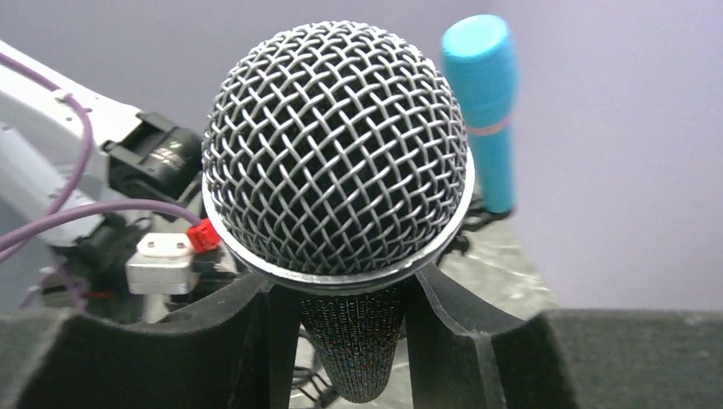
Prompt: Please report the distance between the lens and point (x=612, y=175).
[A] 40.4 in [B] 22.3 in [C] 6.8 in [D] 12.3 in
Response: [B]

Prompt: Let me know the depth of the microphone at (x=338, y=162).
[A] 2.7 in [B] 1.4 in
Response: [A]

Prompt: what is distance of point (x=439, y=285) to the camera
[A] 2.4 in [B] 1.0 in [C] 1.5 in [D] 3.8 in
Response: [D]

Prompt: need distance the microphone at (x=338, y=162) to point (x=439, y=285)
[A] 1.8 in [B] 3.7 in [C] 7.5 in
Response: [A]

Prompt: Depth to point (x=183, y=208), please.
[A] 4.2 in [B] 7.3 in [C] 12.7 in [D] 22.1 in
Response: [C]

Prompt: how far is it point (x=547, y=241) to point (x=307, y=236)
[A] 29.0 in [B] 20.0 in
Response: [A]

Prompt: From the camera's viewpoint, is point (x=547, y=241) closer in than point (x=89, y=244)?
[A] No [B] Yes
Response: [A]

